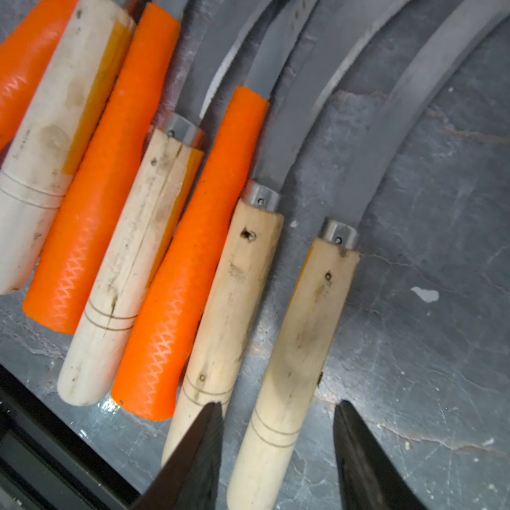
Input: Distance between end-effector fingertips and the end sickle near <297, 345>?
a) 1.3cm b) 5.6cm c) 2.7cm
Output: c) 2.7cm
